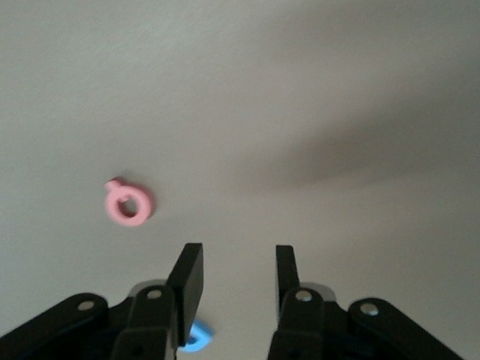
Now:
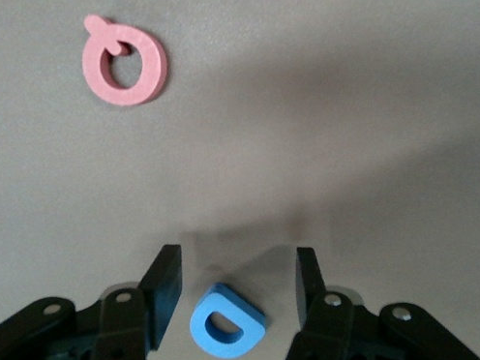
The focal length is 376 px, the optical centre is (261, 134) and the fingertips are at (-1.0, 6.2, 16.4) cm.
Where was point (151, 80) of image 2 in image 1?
[147, 210]
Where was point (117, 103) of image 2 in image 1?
[128, 225]
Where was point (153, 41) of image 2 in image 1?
[145, 194]
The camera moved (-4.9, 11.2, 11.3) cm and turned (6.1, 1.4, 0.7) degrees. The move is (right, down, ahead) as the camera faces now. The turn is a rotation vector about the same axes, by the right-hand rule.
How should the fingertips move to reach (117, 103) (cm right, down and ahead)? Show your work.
Match in image 1: (128, 225)
Lens distortion: small
Corrected for the turn = (128, 225) rotated by (-6.1, -1.4, -0.7) degrees = (114, 272)
Disparity in y = 272 - 103 = 169 px
Pixels from centre = 272 - 134 = 138 px
Depth = (focal length * move down - pixels from centre * move ahead) / disparity = (376 * 11.2 - 138 * 11.3) / 169 = (4211.2 - 1559.4) / 169 = 2651.8 / 169 = 15.7 cm
Right of the camera = (x - centre x) * depth / focal length = (117 - 261) * 15.7 / 376 = -6.0 cm
Down from the camera = (y - centre y) * depth / focal length = (103 - 134) * 15.7 / 376 = -1.3 cm
From the fingertips = (right, down, depth) - fingertips = (-6.0, -1.3, 15.7) - (-1.0, 6.2, 16.4) = (-5.0, -7.5, -0.7) cm
Is that point where the fingertips would close? no
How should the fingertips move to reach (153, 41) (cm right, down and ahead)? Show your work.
Match in image 1: (145, 194)
Lens distortion: small
Corrected for the turn = (145, 194) rotated by (-6.1, -1.4, -0.7) degrees = (133, 238)
Disparity in y = 238 - 41 = 197 px
Pixels from centre = 238 - 134 = 104 px
Depth = (focal length * move down - pixels from centre * move ahead) / disparity = (376 * 11.2 - 104 * 11.3) / 197 = (4211.2 - 1175.2) / 197 = 3036 / 197 = 15.4 cm
Right of the camera = (x - centre x) * depth / focal length = (153 - 261) * 15.4 / 376 = -4.4 cm
Down from the camera = (y - centre y) * depth / focal length = (41 - 134) * 15.4 / 376 = -3.8 cm
From the fingertips = (right, down, depth) - fingertips = (-4.4, -3.8, 15.4) - (-1.0, 6.2, 16.4) = (-3.4, -10.0, -1.0) cm
Is that point where the fingertips would close? no
